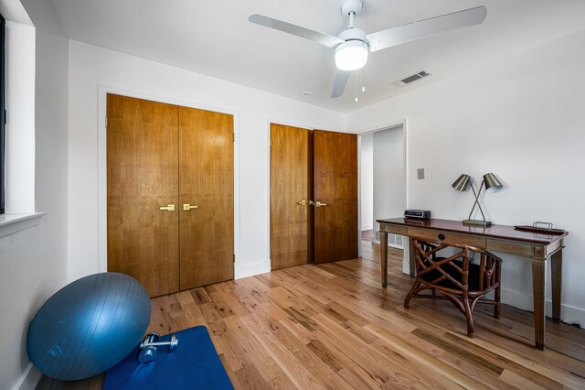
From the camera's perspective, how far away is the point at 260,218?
3246 mm

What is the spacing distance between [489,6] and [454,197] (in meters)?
1.83

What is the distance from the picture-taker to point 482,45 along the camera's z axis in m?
2.20

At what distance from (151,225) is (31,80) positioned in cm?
147

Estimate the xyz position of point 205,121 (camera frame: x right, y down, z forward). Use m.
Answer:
(-1.03, -0.87, 2.79)

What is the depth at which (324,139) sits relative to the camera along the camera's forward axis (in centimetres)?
368

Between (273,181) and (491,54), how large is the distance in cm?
275

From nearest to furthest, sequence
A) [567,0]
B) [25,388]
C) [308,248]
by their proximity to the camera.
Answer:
[25,388]
[567,0]
[308,248]

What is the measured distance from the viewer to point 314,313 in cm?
219

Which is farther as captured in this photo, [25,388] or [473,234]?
[473,234]

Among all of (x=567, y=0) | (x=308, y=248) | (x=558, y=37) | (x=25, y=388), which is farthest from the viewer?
(x=308, y=248)

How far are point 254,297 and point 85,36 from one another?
115 inches

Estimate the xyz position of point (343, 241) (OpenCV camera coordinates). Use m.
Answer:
(0.82, 0.75, 3.82)

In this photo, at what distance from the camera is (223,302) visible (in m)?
2.41

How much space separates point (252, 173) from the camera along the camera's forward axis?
3180 mm

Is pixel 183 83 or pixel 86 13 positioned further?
pixel 183 83

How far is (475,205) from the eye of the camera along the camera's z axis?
261 cm

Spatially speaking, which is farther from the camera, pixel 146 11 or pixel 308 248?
pixel 308 248

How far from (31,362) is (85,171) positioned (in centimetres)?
150

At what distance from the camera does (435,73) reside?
2723 mm

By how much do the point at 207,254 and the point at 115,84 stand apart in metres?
2.00

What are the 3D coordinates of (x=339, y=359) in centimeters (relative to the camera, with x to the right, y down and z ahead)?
(32, 112, 161)

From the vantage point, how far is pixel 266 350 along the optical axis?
1.70 meters
